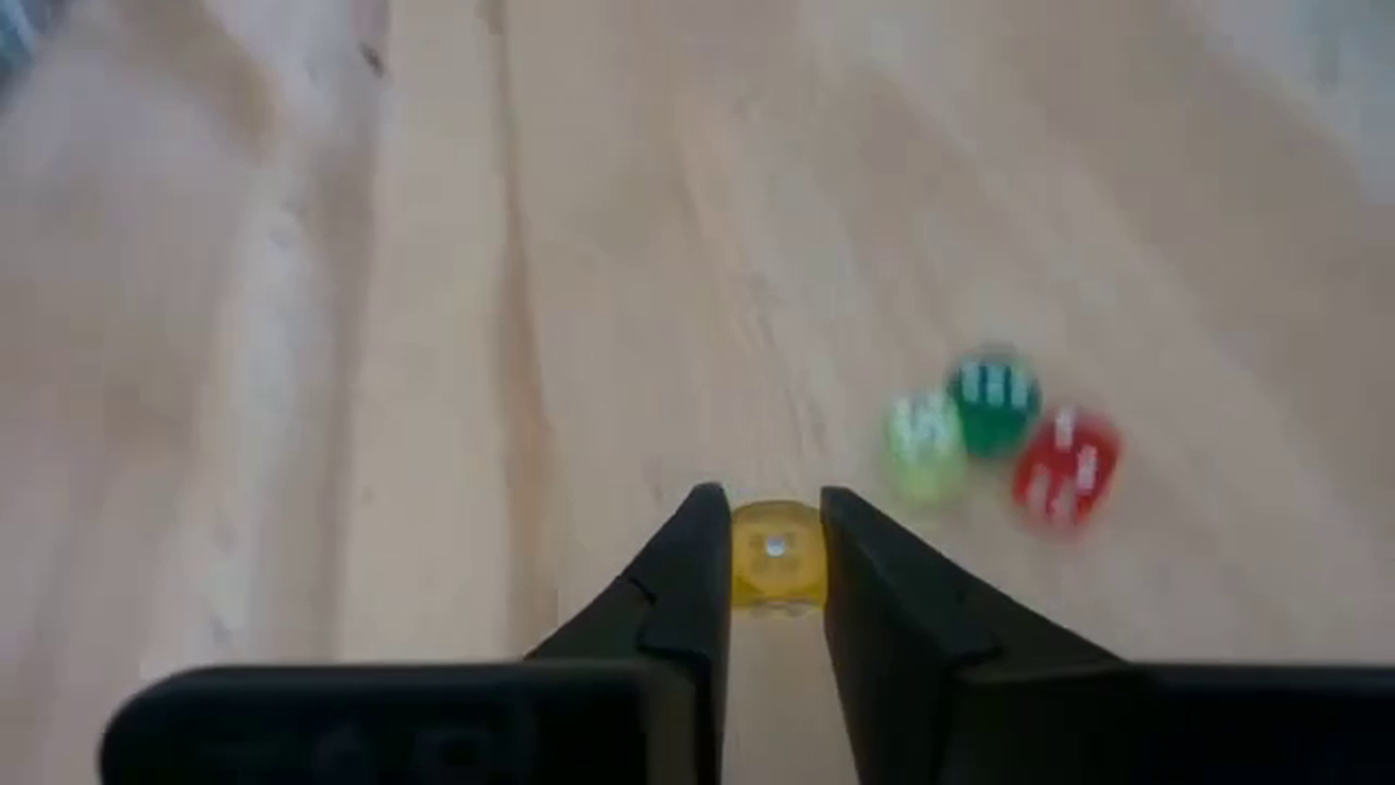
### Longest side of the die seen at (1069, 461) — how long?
Around 2.0 centimeters, longest side.

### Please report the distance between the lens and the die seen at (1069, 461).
It's 12.5 centimeters away.

